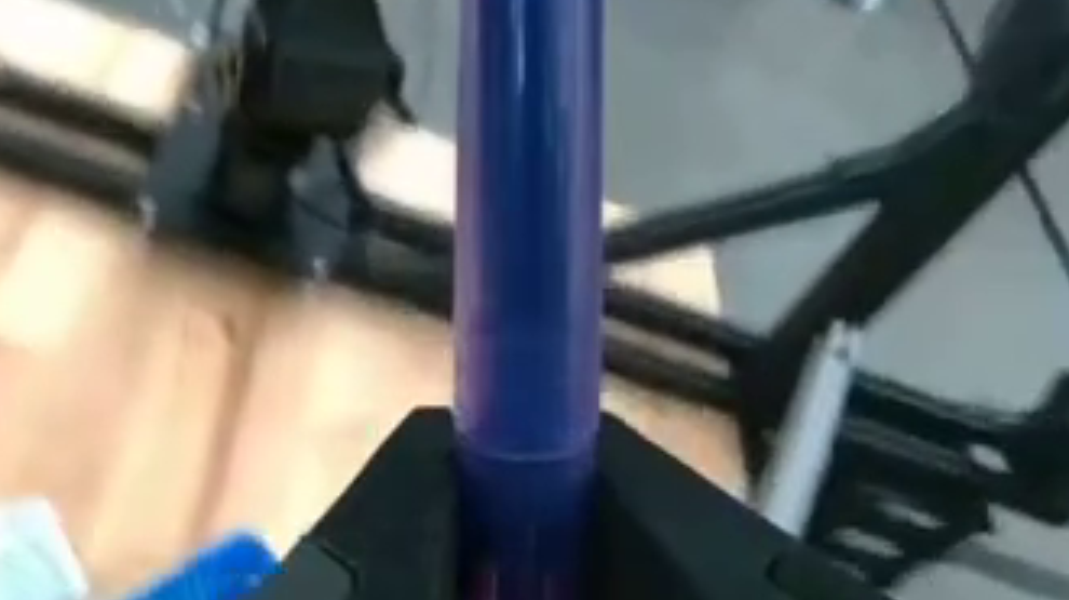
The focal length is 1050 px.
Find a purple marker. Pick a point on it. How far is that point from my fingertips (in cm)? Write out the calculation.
Where the fingertips would meet: at (524, 469), depth ~ 11.0 cm
Purple marker: at (529, 183), depth ~ 7.8 cm
Forward = object depth - fingertip depth = 7.8 - 11.0 = -3.2 cm
Right of the fingertips ~ -0.2 cm
Down from the fingertips ~ -2.7 cm
Total distance = sqrt(forward**2 + right**2 + down**2) = sqrt((-3.2)**2 + (-0.2)**2 + (-2.7)**2) = 4.2 cm
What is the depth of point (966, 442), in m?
0.79
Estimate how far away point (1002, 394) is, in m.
2.54
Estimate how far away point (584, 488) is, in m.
0.09
